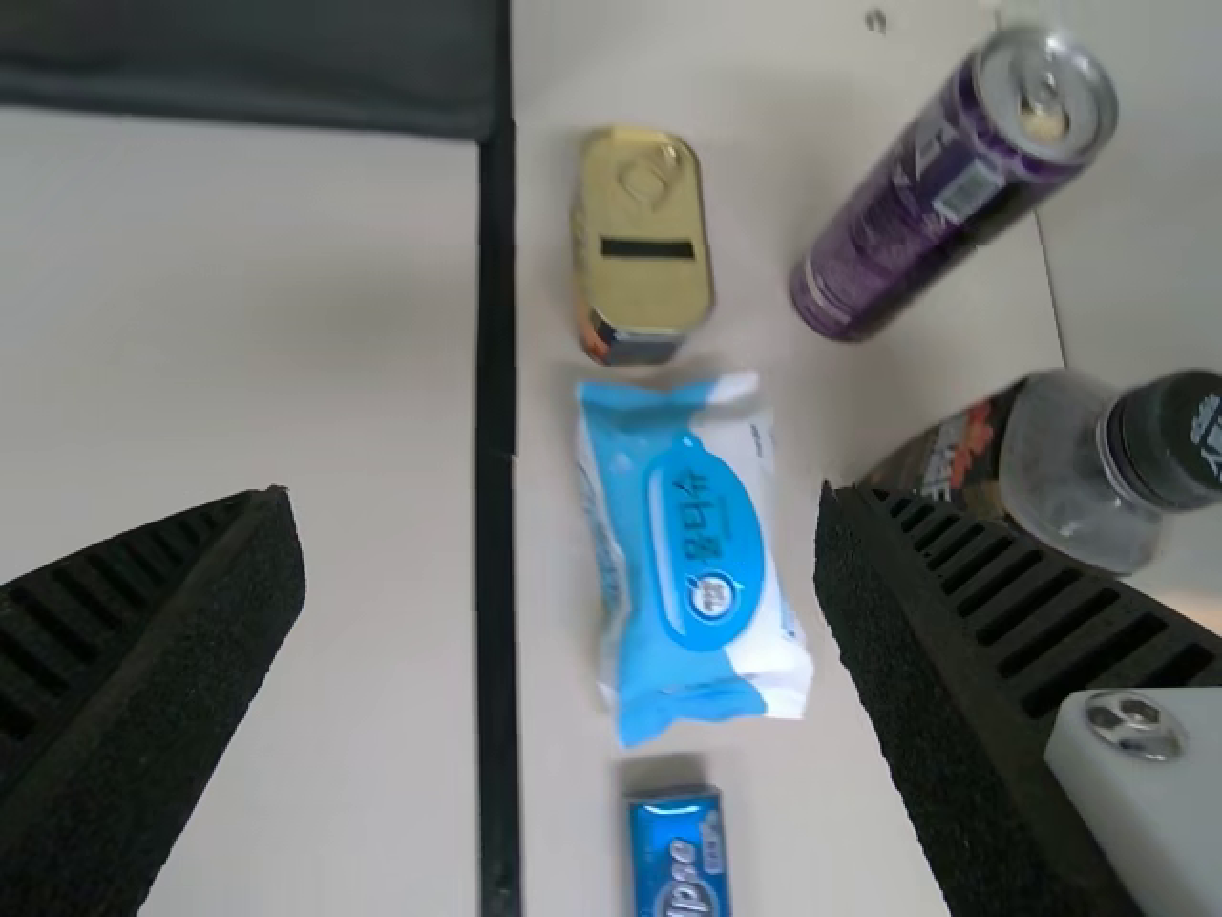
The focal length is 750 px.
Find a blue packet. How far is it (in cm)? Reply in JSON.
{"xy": [701, 635], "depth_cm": 29.1}
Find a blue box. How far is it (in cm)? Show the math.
Position in the image: (676, 831)
Endpoints: (630, 857), (724, 850)
Size in the image = √((724 - 630)² + (857 - 850)²) = 94 px
Actual size ≈ 3.8 cm
Depth = focal length · actual size / size in the image = 750 · 3.8 / 94 = 30.3 cm
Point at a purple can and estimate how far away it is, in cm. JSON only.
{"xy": [1020, 119], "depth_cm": 25.4}
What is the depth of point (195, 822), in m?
0.29
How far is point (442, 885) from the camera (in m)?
0.30
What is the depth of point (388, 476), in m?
0.33
